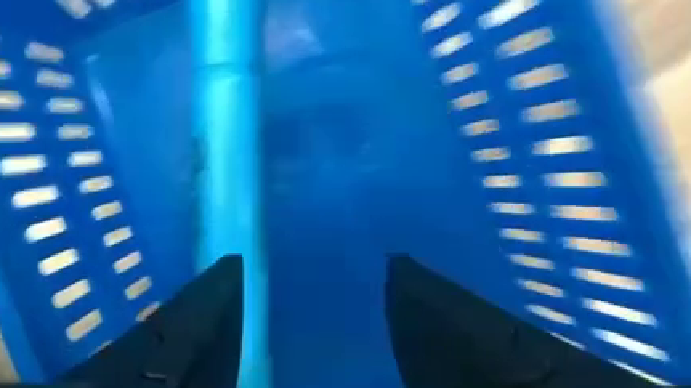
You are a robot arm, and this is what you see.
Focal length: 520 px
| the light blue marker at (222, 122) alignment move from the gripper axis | left: 2 cm / up: 3 cm |
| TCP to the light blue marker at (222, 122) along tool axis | 3 cm |
